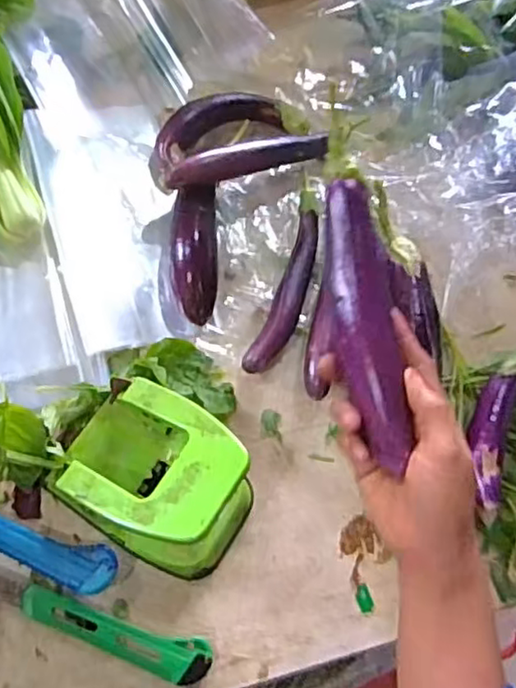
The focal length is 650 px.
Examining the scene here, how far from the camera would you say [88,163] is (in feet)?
1.982

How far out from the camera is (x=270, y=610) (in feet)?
1.723

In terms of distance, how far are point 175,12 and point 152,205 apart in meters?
0.233

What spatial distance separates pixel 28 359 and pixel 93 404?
0.222 ft

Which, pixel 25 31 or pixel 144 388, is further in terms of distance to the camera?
pixel 25 31

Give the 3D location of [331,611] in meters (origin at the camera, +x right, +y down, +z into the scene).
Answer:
(0.054, 0.205, 0.524)

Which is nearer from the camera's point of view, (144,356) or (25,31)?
(144,356)

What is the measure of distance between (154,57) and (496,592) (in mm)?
597

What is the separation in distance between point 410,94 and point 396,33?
0.063 meters

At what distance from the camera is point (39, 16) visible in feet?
2.151

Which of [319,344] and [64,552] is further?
[319,344]

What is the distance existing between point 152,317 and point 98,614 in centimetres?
24.0

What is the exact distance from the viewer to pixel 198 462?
1.431 ft

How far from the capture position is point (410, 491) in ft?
1.799

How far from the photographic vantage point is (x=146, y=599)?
500 mm

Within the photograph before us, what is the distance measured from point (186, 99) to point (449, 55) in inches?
10.92

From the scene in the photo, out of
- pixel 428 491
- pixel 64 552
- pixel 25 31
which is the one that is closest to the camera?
pixel 64 552

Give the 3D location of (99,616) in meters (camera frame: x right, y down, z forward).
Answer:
(-0.118, 0.201, 0.483)

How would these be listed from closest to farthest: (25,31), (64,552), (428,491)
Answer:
(64,552), (428,491), (25,31)

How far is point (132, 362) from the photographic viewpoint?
54.5 cm

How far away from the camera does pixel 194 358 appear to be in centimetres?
55.1

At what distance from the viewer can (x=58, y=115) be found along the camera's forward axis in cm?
60.9

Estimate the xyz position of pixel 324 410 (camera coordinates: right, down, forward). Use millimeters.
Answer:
(54, 56, 568)
